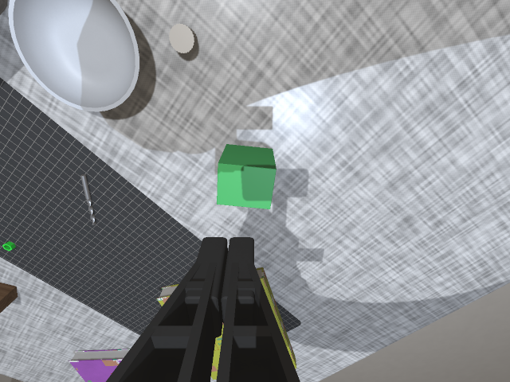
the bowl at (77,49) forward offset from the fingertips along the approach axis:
0.144 meters
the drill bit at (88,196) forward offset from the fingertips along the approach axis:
0.143 meters
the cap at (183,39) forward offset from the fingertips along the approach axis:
0.135 meters
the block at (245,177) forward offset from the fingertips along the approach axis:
0.091 meters
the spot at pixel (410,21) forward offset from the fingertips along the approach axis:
0.143 meters
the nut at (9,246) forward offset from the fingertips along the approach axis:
0.144 meters
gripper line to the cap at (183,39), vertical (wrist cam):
up by 0.090 meters
